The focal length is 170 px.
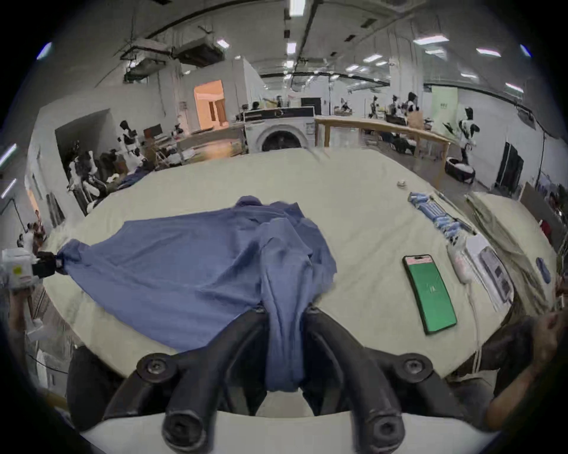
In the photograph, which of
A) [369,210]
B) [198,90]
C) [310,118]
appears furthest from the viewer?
[198,90]

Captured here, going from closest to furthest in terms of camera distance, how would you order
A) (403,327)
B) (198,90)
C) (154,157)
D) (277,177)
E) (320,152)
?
(403,327), (277,177), (320,152), (154,157), (198,90)

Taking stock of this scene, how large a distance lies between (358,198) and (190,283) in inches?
18.85

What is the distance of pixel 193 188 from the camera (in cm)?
62.4

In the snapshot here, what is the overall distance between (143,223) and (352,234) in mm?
623

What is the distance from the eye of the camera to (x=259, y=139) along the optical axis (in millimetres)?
1316

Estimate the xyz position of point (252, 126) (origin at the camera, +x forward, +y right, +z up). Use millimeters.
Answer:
(1231, -263, 847)

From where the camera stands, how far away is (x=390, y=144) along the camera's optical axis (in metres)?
3.458

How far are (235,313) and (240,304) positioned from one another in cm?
1.2

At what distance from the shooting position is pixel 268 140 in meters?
1.342

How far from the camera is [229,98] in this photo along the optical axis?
15.209 feet

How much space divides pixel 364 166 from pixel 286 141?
88.8 centimetres

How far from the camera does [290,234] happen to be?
227 mm

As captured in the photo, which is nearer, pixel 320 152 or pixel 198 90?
pixel 320 152

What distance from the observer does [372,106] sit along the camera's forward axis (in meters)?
4.604

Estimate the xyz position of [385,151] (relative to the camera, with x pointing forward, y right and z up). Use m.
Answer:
(3.224, 2.374, 1.775)

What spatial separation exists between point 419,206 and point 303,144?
118.1cm

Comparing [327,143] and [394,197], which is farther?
[327,143]

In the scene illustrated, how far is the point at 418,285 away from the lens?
22.5 cm

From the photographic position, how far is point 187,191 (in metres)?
0.603

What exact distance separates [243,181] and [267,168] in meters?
0.157

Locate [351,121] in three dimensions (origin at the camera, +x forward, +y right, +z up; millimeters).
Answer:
(1160, 568, 890)
